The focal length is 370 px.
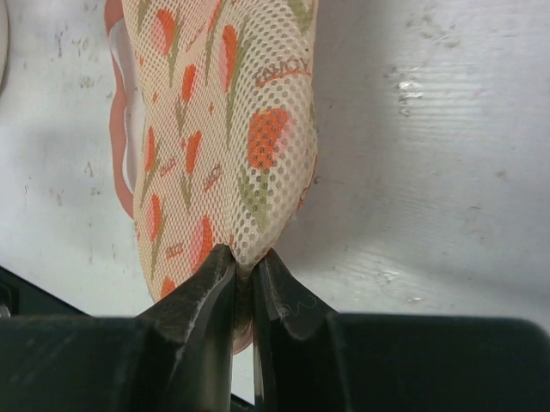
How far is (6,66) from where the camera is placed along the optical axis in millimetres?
381

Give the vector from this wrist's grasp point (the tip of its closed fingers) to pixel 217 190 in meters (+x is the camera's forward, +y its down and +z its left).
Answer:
(0.010, -0.025, 0.012)

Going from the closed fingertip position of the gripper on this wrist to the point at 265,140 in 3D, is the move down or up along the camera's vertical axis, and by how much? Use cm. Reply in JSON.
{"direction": "up", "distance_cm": 4.1}

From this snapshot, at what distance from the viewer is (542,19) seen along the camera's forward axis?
0.578ft

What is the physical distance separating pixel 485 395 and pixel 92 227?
1.205 feet

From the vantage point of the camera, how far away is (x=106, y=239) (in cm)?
33.7

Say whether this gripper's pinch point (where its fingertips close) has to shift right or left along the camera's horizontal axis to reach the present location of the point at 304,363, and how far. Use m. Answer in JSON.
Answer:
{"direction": "right", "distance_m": 0.017}

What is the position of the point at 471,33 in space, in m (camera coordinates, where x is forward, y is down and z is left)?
(0.189, -0.086, -0.097)

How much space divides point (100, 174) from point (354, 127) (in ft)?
0.766

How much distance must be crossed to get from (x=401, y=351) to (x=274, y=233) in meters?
0.093

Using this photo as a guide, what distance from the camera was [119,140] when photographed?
0.313 metres

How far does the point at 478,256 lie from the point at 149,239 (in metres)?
0.189

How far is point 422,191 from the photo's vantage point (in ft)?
0.684

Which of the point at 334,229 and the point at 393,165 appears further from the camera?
the point at 334,229

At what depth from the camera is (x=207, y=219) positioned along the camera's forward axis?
0.165m

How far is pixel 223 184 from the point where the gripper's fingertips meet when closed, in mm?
28

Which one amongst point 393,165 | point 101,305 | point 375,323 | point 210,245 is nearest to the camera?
point 375,323

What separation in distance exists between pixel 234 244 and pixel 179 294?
4.2 cm

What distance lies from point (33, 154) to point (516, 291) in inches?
16.90

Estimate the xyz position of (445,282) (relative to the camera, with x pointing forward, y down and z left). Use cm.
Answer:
(20.9, 4.2, -9.3)

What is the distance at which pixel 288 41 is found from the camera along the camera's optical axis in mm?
135

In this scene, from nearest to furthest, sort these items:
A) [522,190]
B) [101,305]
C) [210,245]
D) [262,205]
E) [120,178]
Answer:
[262,205] → [210,245] → [522,190] → [120,178] → [101,305]

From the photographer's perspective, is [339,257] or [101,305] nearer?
[339,257]

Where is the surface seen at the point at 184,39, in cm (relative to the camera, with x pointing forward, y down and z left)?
(21.5, -9.8, 5.3)

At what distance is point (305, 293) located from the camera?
93 mm

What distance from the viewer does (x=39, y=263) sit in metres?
0.396

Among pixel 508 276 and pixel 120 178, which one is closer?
pixel 508 276
